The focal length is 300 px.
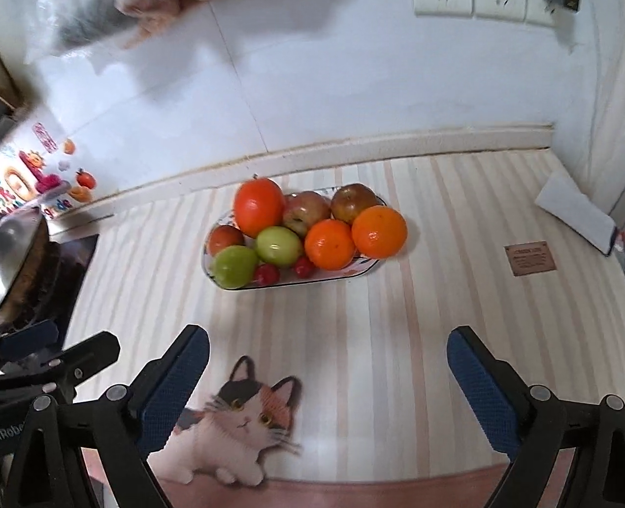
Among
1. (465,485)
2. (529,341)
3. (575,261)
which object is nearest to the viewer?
(465,485)

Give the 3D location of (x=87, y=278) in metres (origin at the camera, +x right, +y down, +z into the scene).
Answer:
(-0.485, 0.057, 0.526)

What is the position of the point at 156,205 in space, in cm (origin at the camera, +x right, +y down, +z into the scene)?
(-33.8, -10.1, 59.2)

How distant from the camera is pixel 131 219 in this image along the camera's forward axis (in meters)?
0.591

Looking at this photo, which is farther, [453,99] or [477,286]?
[453,99]

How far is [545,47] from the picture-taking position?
288mm

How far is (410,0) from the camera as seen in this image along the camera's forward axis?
28.2 centimetres

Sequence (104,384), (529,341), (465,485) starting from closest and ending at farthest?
(465,485), (529,341), (104,384)

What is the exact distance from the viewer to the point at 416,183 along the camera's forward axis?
461 millimetres

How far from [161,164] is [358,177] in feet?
1.259

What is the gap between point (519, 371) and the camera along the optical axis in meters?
0.272

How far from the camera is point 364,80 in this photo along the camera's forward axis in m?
0.399

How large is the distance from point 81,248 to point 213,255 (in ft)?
1.540

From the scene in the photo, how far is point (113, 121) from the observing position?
0.436m

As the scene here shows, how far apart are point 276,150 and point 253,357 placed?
0.348 meters

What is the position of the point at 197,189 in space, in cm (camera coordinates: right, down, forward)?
(-23.3, -12.7, 57.4)

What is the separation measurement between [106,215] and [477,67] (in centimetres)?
84.1

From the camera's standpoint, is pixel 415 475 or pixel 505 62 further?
pixel 505 62

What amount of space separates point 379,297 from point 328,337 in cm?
8.1

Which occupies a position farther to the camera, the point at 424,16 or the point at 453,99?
the point at 453,99

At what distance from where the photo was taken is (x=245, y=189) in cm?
41.3

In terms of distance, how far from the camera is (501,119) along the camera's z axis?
42.7 cm

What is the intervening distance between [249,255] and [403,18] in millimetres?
383
